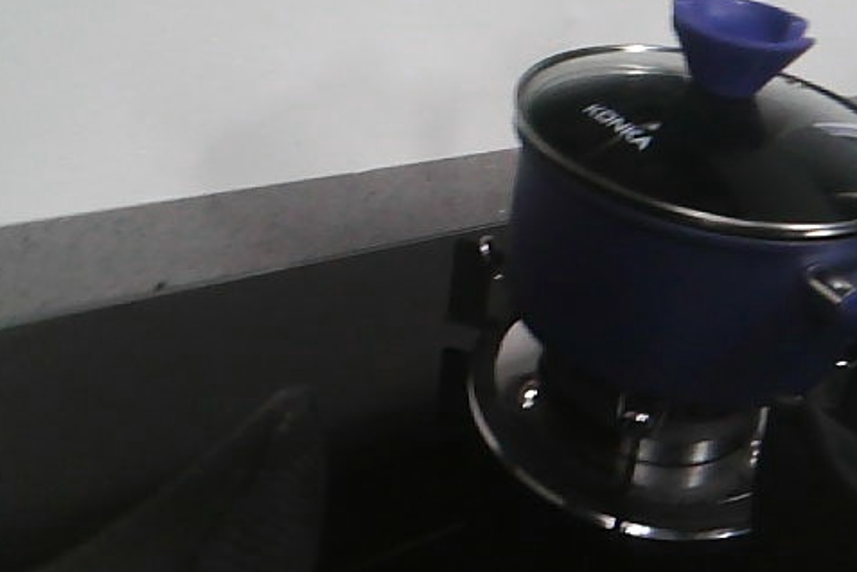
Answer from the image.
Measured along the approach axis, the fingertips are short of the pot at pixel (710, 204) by 18.3 cm.
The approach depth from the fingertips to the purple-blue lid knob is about 22.8 cm.
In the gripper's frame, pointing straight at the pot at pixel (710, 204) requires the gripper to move down.
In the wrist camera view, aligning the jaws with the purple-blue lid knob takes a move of 7.3 cm right and 1.3 cm up.
